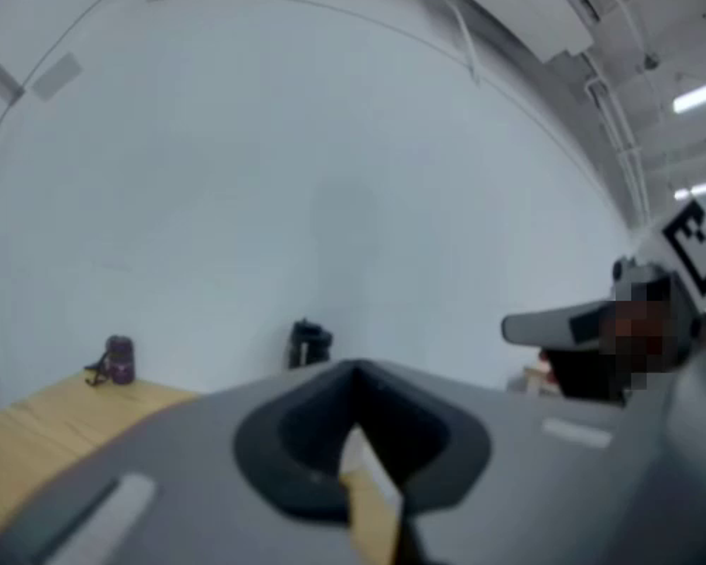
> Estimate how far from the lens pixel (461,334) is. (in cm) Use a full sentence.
Relative to the camera, pixel (461,334) sits at a depth of 62 cm.
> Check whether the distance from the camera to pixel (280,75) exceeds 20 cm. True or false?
True.
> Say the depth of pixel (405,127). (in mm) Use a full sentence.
From the lens, pixel (405,127) is about 555 mm away.
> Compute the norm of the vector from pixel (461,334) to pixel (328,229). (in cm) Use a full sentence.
The distance separating pixel (461,334) and pixel (328,229) is roughly 50 cm.
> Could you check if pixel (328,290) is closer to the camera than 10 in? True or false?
False.
